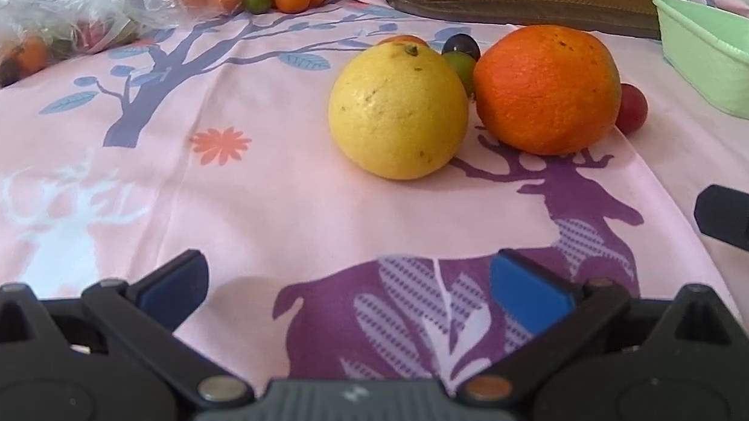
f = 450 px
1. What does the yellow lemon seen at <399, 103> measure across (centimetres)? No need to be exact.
Something like 6 centimetres.
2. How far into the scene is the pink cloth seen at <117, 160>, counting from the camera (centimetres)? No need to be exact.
Around 22 centimetres.
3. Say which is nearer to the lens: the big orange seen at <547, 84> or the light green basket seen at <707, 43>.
The big orange, it seems.
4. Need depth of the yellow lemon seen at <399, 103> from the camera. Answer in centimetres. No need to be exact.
It's roughly 18 centimetres from the lens.
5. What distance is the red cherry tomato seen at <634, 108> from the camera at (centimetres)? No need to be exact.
Roughly 22 centimetres from the viewpoint.
